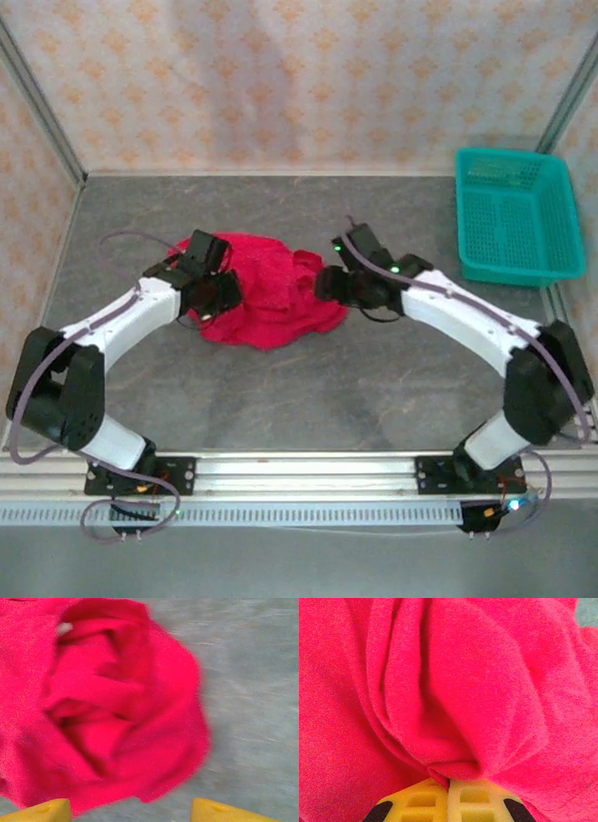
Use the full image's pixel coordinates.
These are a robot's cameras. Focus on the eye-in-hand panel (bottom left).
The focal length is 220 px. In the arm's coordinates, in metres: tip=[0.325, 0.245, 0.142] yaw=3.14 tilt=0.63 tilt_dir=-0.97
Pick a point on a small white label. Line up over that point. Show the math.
Small white label: at (64, 629)
Where the gripper would land: (175, 773)
Gap right in the picture ≈ -0.090 m
Gap up in the picture ≈ 0.130 m
Picture right, in the arm's axes = (cos(yaw), sin(yaw)) = (cos(3.14), sin(3.14)) = (-1.000, 0.002)
Picture up, in the arm's axes = (-sin(yaw), cos(yaw)) = (-0.002, -1.000)
Move = gap right × picture right + gap up × picture up = -0.090 × (-1.000, 0.002) + 0.130 × (-0.002, -1.000) = (0.090, -0.130) m
New position = tip + move = (0.325, 0.245) + (0.090, -0.130) = (0.415, 0.115) m
Distance to move = √(0.090² + (-0.130)²) = 0.158 m
Already lined up (within 0.02 m)? 0.158 ≥ 0.02, so no
